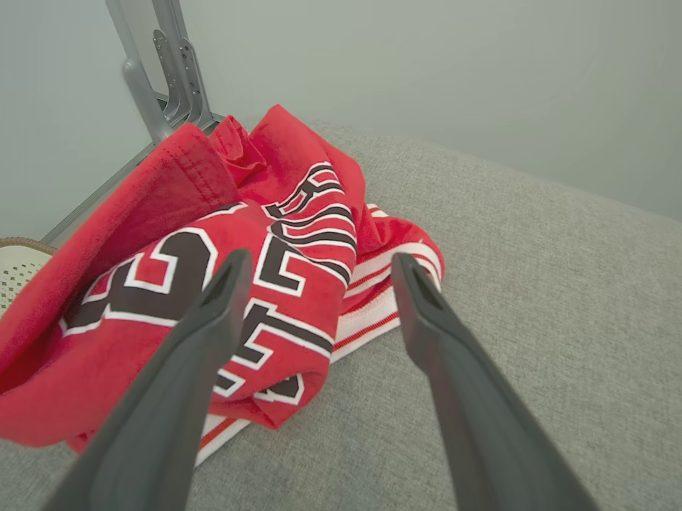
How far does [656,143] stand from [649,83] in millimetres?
85

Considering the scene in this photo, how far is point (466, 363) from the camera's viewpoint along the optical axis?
7.2cm

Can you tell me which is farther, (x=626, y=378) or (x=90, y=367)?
(x=626, y=378)

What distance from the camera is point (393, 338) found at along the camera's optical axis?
0.16m

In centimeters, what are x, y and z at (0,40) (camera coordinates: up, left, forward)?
(28.1, 44.1, 37.7)

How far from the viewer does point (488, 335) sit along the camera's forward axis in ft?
0.55

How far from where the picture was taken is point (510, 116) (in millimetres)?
498

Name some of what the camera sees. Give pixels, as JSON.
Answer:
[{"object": "red garment", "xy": [192, 284]}]

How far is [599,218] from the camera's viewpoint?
221 mm

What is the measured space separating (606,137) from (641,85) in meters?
0.07

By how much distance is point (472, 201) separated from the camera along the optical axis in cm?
22.0

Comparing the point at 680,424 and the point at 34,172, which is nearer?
the point at 680,424

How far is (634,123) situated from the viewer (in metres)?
0.45

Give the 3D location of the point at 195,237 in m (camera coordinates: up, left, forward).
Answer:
(0.006, 0.050, 0.115)

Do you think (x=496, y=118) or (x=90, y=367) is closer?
(x=90, y=367)

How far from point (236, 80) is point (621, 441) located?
0.69m

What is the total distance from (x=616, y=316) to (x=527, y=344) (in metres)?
0.05

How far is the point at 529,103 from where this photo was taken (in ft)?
1.56
